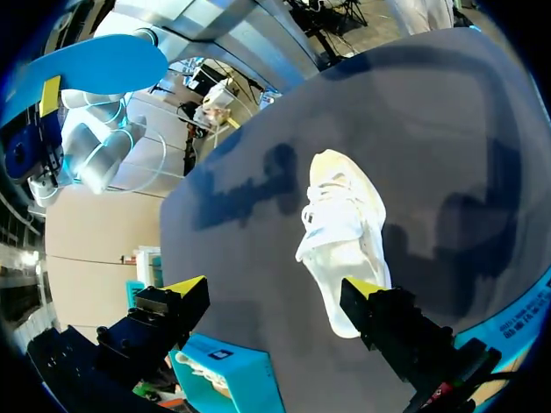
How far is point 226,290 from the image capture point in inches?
18.12

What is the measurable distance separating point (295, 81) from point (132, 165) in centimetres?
199.4

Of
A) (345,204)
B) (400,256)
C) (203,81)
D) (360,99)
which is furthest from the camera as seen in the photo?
(203,81)

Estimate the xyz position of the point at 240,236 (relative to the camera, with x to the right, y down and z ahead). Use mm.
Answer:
(-87, 75, 456)

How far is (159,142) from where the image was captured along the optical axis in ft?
6.649

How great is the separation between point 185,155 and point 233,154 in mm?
2249

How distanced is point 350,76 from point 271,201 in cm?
35.8

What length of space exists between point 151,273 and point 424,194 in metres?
2.059

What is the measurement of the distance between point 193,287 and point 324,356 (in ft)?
1.131

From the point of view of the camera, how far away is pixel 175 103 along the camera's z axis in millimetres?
2263

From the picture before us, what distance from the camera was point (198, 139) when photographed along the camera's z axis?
7.979 feet

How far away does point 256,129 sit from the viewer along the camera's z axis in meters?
0.489

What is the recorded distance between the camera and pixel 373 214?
0.237 m

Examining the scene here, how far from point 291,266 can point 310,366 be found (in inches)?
9.40

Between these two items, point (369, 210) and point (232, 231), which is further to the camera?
point (232, 231)

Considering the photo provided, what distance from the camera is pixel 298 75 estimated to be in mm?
637

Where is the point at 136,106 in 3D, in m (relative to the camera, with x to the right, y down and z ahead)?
(-1.907, -1.387, 1.730)

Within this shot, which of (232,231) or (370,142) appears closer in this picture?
(370,142)

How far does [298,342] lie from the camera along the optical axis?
1.018ft

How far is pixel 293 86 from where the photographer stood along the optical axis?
2.265ft

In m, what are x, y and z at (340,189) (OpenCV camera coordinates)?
(0.086, -0.022, 0.234)

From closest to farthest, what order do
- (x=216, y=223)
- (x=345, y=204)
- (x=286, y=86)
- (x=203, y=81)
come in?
(x=345, y=204)
(x=216, y=223)
(x=286, y=86)
(x=203, y=81)

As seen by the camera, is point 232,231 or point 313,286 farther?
point 232,231
